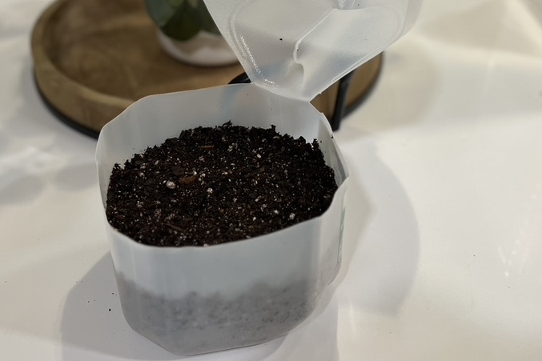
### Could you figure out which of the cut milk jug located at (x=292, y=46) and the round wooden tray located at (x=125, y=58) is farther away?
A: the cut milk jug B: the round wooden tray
B: the round wooden tray

